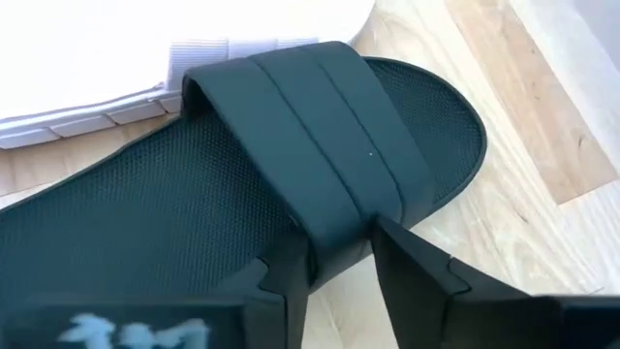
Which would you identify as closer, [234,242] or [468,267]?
[468,267]

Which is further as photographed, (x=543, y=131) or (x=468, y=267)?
(x=543, y=131)

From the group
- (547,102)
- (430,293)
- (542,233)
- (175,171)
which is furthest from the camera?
(547,102)

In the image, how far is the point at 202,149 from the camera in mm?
137

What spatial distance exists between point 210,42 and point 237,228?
0.249 ft

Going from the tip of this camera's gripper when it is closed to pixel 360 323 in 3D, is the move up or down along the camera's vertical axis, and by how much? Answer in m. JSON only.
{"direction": "down", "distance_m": 0.051}

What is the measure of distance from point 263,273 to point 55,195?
11.4 centimetres

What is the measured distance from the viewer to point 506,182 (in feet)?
0.58

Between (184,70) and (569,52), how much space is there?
0.798 ft

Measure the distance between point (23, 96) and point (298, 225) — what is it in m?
0.13

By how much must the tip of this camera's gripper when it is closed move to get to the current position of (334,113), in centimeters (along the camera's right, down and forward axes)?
(-0.2, -4.1, 0.5)

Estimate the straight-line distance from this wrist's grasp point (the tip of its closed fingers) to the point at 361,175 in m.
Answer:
0.02

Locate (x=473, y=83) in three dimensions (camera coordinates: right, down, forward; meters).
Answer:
(0.100, -0.057, 0.192)

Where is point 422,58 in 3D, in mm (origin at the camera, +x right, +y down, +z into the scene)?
(69, -73, 193)

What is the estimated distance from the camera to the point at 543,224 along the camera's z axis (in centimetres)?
17.1

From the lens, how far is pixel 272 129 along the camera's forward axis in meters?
0.11

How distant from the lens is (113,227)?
0.406 ft

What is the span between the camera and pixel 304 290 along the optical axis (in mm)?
82

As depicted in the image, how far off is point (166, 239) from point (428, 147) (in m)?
0.12

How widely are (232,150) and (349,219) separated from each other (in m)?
0.06

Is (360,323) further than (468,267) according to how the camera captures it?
Yes

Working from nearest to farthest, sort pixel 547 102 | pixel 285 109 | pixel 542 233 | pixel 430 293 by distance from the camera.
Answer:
pixel 430 293, pixel 285 109, pixel 542 233, pixel 547 102

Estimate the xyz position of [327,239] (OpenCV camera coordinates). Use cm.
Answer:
(0.5, 2.0, 9.9)

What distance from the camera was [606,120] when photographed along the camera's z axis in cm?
19.6

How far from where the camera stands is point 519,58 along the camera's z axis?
202 millimetres

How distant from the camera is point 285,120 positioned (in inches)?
4.29

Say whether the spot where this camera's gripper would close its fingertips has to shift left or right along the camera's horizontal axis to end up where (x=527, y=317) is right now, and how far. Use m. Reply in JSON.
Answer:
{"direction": "right", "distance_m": 0.017}
